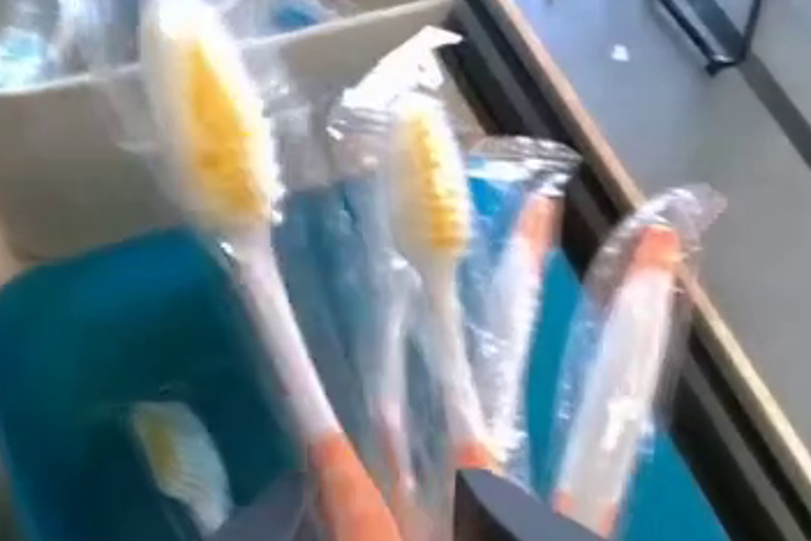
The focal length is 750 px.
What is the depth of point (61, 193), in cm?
18.3
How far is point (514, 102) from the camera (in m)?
0.25
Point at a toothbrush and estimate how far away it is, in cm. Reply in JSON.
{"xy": [622, 375], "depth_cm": 15.3}
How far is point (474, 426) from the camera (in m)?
0.14
